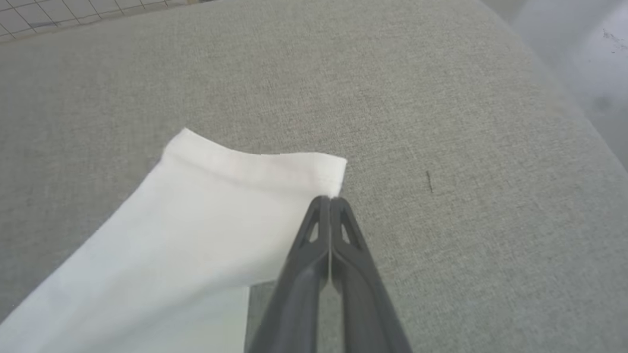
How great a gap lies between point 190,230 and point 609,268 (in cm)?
21.5

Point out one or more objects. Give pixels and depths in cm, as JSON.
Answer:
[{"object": "garment", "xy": [187, 232], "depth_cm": 13.9}, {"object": "glossy floor", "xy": [621, 41], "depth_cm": 74.6}]

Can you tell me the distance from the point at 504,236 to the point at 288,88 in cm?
14.7

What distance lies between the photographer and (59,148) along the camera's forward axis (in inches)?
6.24

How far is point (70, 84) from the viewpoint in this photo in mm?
182

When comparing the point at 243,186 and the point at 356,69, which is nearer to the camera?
the point at 243,186

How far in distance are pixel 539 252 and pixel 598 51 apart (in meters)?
0.934

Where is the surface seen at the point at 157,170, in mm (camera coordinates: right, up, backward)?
(-82, 3, -153)

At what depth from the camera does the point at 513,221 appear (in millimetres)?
153

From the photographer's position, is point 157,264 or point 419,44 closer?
point 157,264

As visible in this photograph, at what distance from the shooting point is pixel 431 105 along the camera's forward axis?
18.4 cm

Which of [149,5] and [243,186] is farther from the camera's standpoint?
[149,5]

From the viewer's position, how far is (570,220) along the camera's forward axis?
156 mm

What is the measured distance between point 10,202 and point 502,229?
0.829 ft

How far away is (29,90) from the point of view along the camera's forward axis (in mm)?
179

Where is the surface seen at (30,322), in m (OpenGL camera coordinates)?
(-0.118, -0.061, -0.117)

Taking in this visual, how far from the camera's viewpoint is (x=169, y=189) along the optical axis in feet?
0.488

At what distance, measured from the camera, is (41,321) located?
0.118 metres
